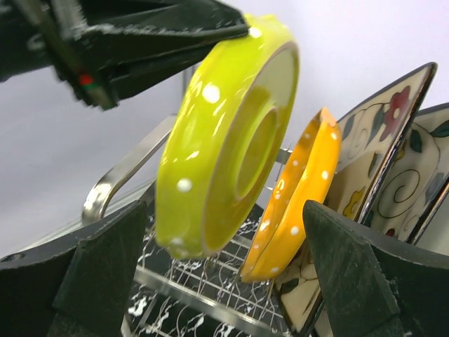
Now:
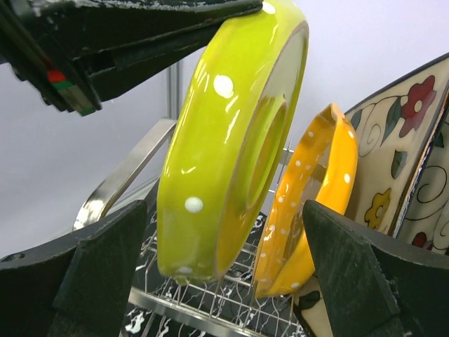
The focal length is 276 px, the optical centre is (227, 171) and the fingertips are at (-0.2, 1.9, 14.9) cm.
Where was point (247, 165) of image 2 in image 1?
[236, 159]
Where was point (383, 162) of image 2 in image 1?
[364, 163]
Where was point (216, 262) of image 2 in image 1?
[204, 238]
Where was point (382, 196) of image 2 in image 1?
[358, 194]
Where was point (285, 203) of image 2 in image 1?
[280, 200]
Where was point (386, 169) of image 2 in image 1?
[365, 170]
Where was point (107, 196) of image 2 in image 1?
[115, 180]
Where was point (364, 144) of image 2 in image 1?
[353, 147]
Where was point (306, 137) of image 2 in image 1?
[303, 138]
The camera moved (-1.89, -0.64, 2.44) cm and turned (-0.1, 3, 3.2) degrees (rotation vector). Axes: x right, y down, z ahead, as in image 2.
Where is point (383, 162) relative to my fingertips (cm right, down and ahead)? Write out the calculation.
Same point in image 1: (364, 163)
Lens distortion: small
With the camera's turn undone = (364, 163) rotated by (0.1, -3, -3.2) degrees = (346, 156)
Shift in x = 346 - 383 = -37 px
Pixels from centre = 346 - 227 = 119 px
Depth = (focal length * move right - pixels from centre * move ahead) / shift = (276 * (-1.89) - 119 * 2.44) / (-37) = (-521.64 - 290.36) / (-37) = -812 / (-37) = 21.9 cm
Right of the camera = (x - centre x) * depth / focal length = (383 - 227) * 21.9 / 276 = 12.4 cm
Down from the camera = (y - centre y) * depth / focal length = (162 - 171) * 21.9 / 276 = -0.7 cm
From the fingertips = (right, down, depth) - fingertips = (12.4, -0.7, 21.9) - (-0.2, 1.9, 14.9) = (12.6, -2.6, 7.0) cm
Between the fingers? no
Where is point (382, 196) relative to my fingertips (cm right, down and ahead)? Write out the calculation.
Same point in image 1: (358, 194)
Lens distortion: small
With the camera's turn undone = (358, 194) rotated by (0.1, -3, -3.2) degrees = (342, 186)
Shift in x = 342 - 382 = -40 px
Pixels from centre = 342 - 227 = 115 px
Depth = (focal length * move right - pixels from centre * move ahead) / shift = (276 * (-1.89) - 115 * 2.44) / (-40) = (-521.64 - 280.6) / (-40) = -802.24 / (-40) = 20.1 cm
Right of the camera = (x - centre x) * depth / focal length = (382 - 227) * 20.1 / 276 = 11.3 cm
Down from the camera = (y - centre y) * depth / focal length = (196 - 171) * 20.1 / 276 = 1.8 cm
From the fingertips = (right, down, depth) - fingertips = (11.3, 1.8, 20.1) - (-0.2, 1.9, 14.9) = (11.5, -0.1, 5.2) cm
Between the fingers? no
